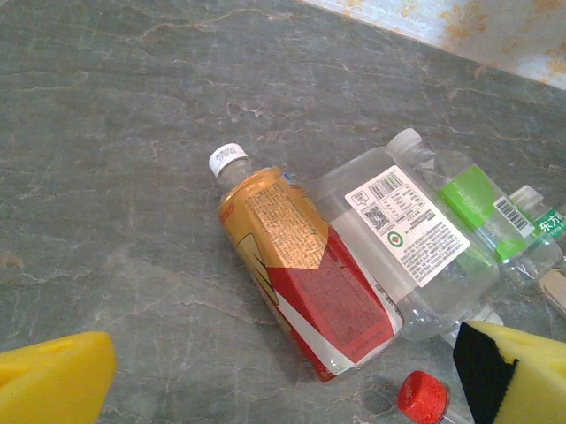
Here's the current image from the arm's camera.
Q1. Which direction of camera yaw, left or right, would take the red cap at pixel column 423, row 397 farther from the middle of the image?
A1. Left

Q2. If the red cap at pixel column 423, row 397 gets towed away from the middle of the image, which side goes last, left or right?
A2. Left

